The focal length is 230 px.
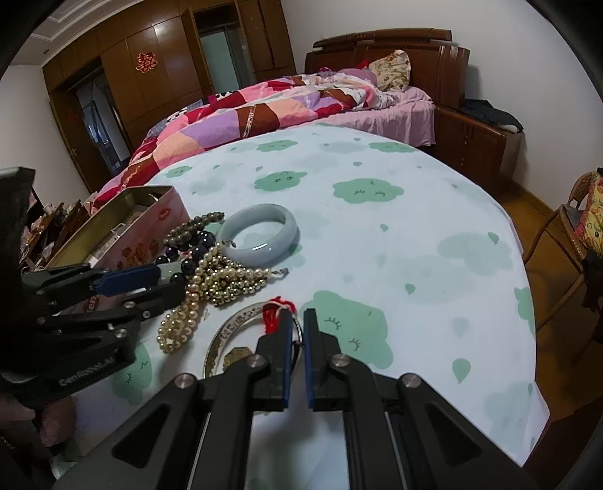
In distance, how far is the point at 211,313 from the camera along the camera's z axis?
0.518ft

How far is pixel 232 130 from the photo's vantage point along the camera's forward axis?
33.20 inches

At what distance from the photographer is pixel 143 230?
201 millimetres

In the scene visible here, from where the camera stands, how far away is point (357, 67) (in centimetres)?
137.8

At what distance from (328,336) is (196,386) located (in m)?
0.060

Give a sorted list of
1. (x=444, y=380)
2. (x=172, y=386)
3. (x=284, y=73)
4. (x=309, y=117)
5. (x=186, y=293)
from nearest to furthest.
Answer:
(x=172, y=386) → (x=444, y=380) → (x=186, y=293) → (x=309, y=117) → (x=284, y=73)

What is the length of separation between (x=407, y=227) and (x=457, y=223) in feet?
0.156

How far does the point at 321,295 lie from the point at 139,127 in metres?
3.511

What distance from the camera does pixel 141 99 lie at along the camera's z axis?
6.623ft

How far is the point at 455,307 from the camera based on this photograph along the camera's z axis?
11.5 centimetres

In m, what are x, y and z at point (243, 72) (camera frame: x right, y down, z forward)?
(-0.772, -2.828, 2.620)

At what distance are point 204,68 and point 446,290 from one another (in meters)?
3.351

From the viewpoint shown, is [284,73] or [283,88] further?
[284,73]

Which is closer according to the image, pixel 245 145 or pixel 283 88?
pixel 245 145

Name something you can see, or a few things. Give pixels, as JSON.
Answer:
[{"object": "red cord", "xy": [271, 314]}]

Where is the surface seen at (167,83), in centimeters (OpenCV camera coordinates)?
(-169.7, -232.0, 206.9)

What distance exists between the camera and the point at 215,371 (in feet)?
0.416

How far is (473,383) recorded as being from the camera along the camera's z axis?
8.0cm
